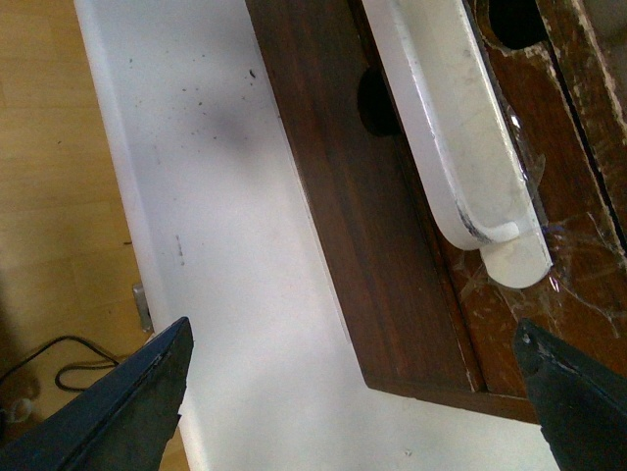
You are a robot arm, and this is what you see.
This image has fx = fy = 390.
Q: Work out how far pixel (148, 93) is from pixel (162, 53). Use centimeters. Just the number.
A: 3.7
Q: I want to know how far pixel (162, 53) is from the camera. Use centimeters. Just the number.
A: 28.9
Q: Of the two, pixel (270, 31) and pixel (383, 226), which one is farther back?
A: pixel (270, 31)
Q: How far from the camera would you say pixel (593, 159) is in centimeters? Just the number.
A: 13.7
